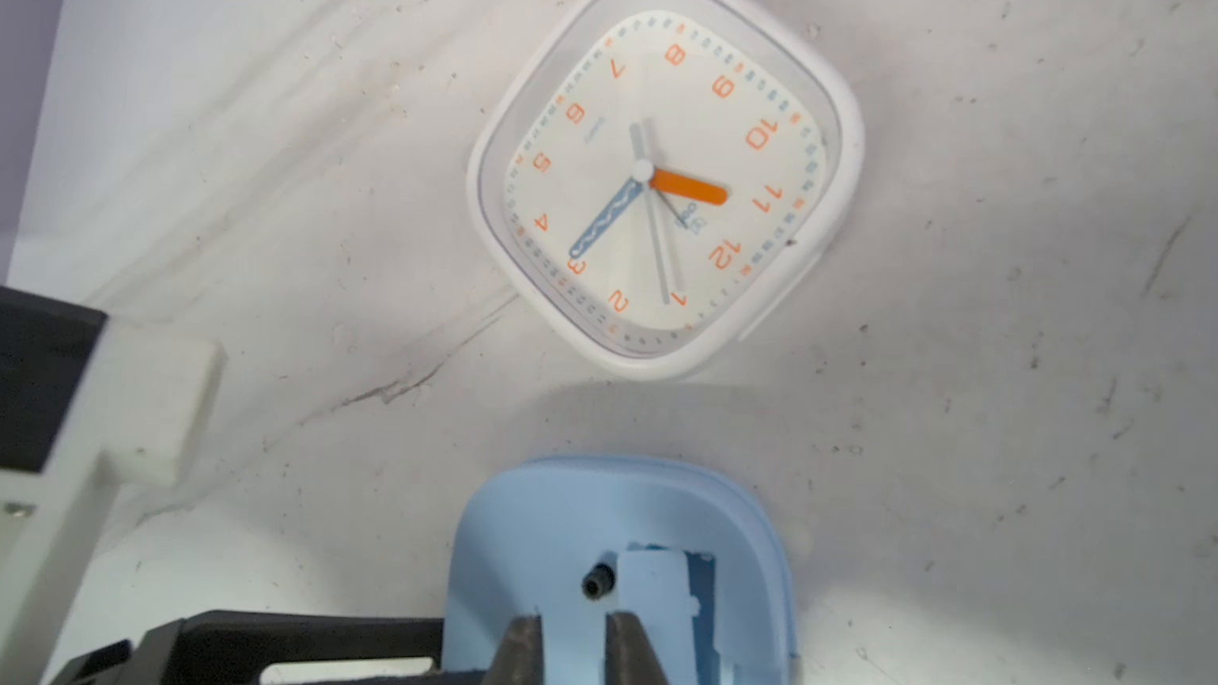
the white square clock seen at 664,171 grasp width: 9 centimeters.
